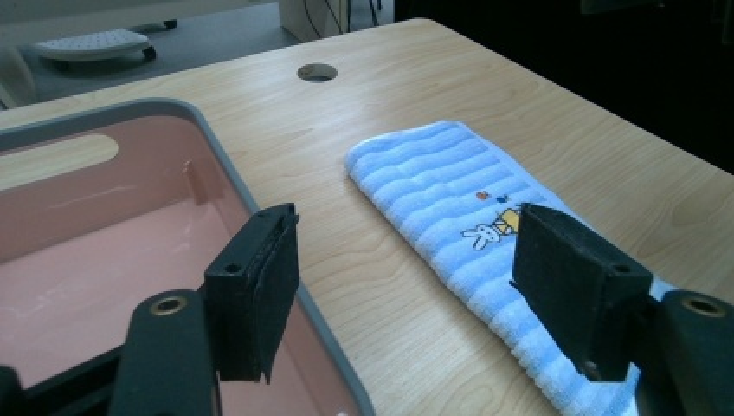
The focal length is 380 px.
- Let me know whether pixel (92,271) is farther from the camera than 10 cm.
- Yep.
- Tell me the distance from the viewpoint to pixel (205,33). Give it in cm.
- Somewhere near 184.3 cm.
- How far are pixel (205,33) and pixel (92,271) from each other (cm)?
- Estimated: 192.7 cm.
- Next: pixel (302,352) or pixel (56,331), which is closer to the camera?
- That would be pixel (302,352).
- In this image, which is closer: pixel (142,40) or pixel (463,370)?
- Pixel (463,370) sits closer.
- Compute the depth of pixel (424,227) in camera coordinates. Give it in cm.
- 26.8 cm, roughly.
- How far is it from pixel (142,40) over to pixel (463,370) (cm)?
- About 187.8 cm apart.
